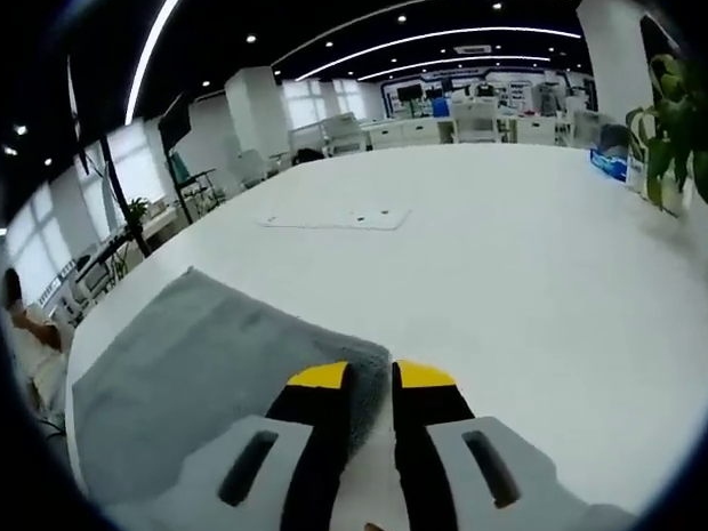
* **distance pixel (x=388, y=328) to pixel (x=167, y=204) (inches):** 137.9
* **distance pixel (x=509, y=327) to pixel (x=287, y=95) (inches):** 238.2
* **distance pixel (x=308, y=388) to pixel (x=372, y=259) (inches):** 6.7
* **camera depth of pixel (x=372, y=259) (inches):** 9.4
